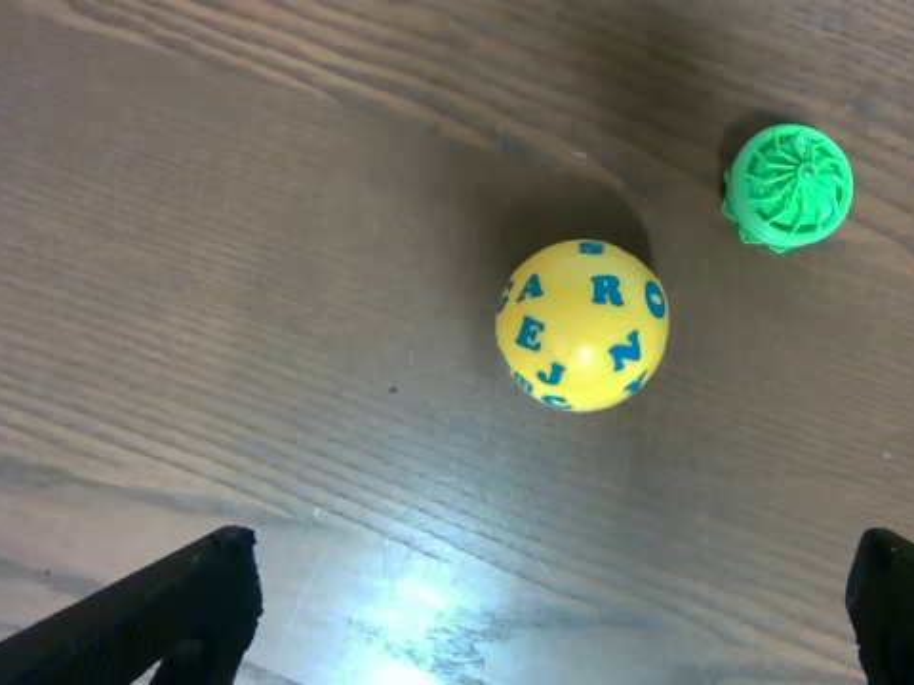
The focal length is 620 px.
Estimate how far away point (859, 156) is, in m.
0.287
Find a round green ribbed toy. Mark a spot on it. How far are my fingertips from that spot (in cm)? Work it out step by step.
Where the fingertips would meet: at (539, 562), depth: about 9.5 cm
Round green ribbed toy: at (789, 200), depth: about 25.5 cm
Forward = object depth - fingertip depth = 25.5 - 9.5 = 16.0 cm
Right of the fingertips: about 10.2 cm
Down from the fingertips: about -9.3 cm
Total distance = sqrt(forward^2 + right^2 + down^2) = sqrt(16.0^2 + 10.2^2 + (-9.3)^2) = 21.1 cm
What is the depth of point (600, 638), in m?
0.268
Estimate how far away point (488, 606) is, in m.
0.267
